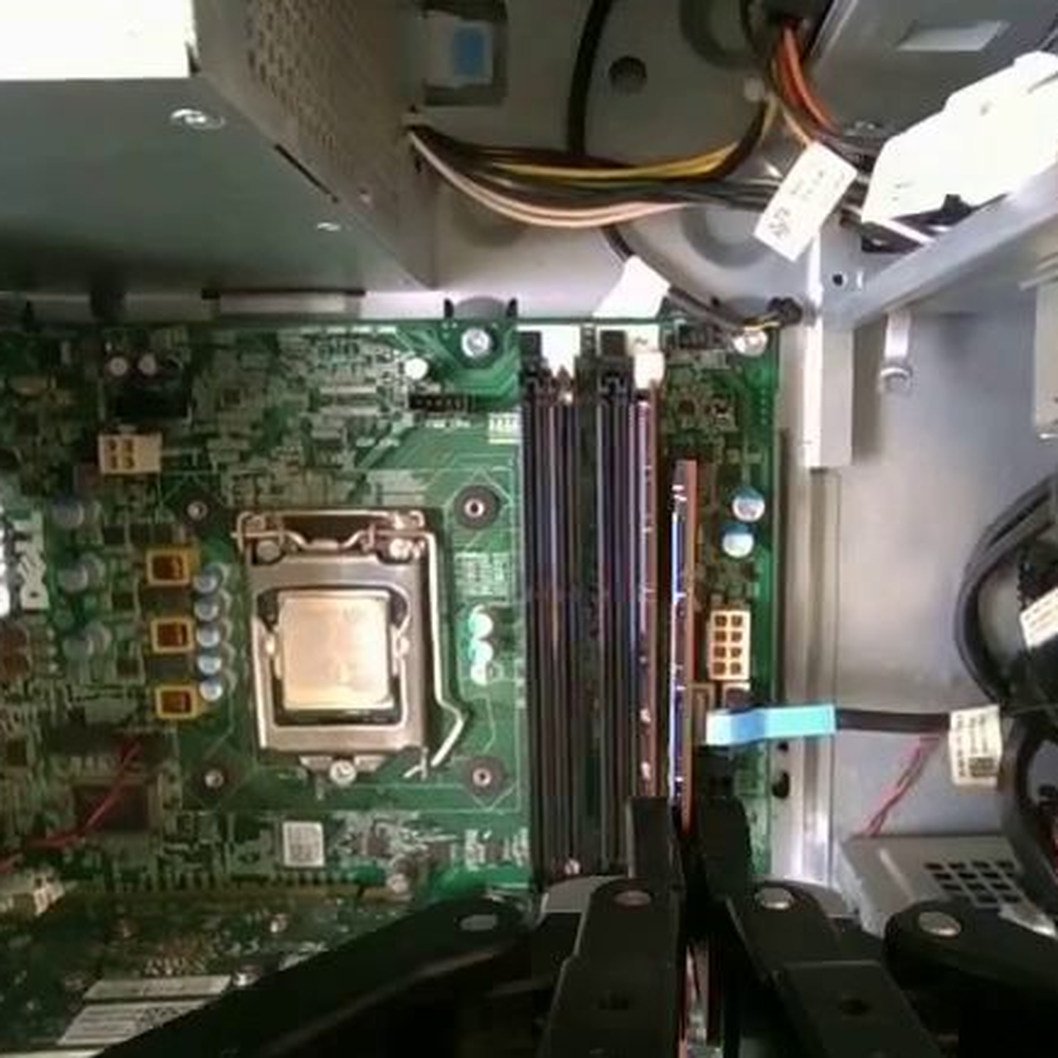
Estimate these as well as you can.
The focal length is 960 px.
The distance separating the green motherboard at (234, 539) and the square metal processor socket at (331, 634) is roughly 3.7 centimetres.
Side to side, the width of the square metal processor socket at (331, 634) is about 3.1 centimetres.
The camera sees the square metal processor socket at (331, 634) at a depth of 25.7 centimetres.
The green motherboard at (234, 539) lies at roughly 25.7 centimetres from the camera.
